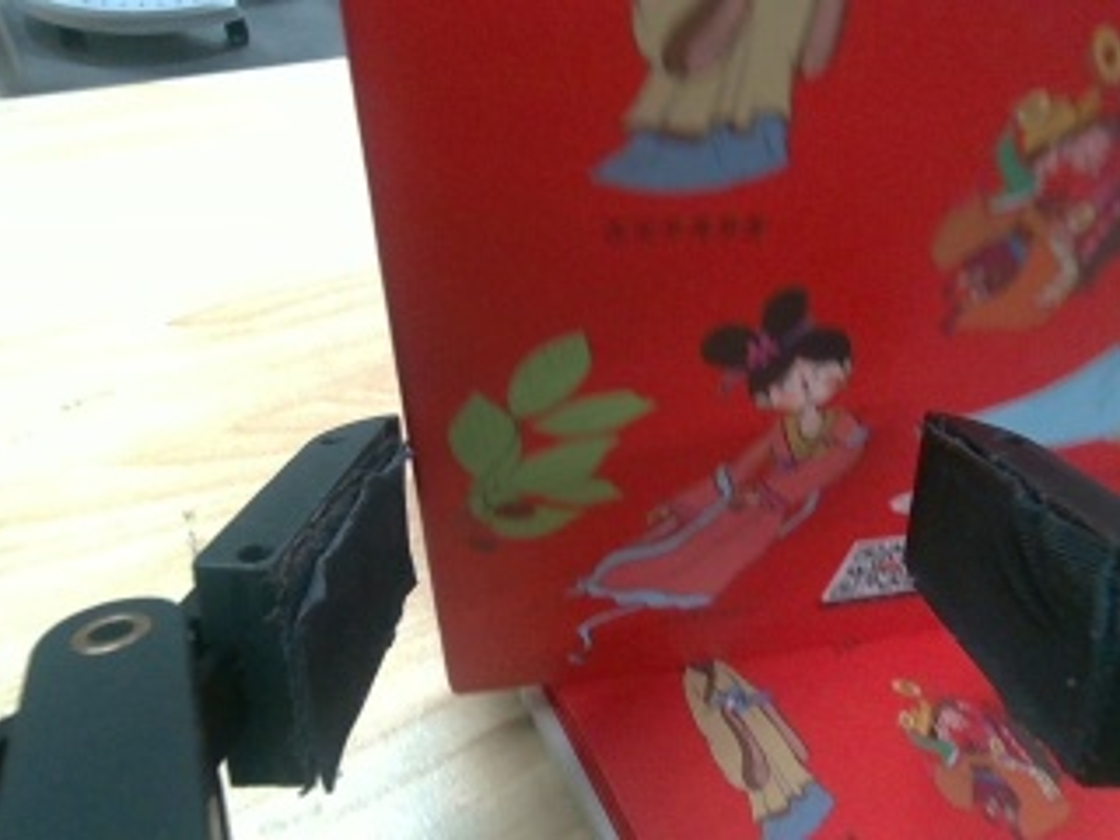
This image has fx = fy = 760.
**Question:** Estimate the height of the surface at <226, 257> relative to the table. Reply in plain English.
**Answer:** Relative to the table, the height of the surface at <226, 257> is 0.0 cm.

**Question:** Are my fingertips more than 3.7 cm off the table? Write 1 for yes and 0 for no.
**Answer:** 1

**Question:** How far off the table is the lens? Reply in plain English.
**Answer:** The camera is 17.4 cm above the table.

